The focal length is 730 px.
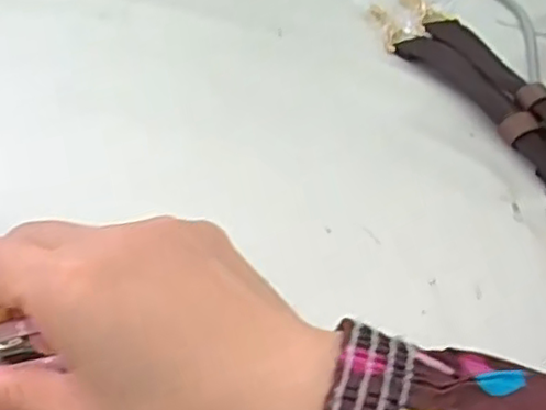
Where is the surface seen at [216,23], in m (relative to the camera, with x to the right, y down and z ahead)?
(-0.049, -0.159, 0.654)

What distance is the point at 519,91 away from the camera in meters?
0.572

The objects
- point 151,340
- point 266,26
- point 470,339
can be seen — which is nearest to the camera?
point 151,340

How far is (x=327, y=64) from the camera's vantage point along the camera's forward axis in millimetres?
604

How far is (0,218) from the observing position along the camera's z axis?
1.586 ft

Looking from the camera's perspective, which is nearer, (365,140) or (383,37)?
(365,140)

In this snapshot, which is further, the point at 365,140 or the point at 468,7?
the point at 468,7

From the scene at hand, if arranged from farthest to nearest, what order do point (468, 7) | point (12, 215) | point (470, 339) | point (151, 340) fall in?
point (468, 7), point (12, 215), point (470, 339), point (151, 340)

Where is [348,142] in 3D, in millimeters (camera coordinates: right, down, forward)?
(56, -46, 539)

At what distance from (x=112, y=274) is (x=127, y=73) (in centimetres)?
42.8

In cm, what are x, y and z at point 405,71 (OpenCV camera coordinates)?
(11.1, -11.1, 60.7)

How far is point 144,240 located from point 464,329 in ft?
0.794

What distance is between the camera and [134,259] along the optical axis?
23.0 cm

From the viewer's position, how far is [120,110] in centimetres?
58.1

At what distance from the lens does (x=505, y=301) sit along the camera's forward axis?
0.432 metres

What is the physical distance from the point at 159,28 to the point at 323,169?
9.30 inches

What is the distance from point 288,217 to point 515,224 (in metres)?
0.153

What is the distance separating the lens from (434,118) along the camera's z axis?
566mm

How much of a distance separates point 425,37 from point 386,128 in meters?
0.142

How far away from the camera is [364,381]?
21.9 cm

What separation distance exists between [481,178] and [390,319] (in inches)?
5.82

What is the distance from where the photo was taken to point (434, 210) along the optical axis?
1.611ft

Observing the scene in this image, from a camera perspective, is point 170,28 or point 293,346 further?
point 170,28
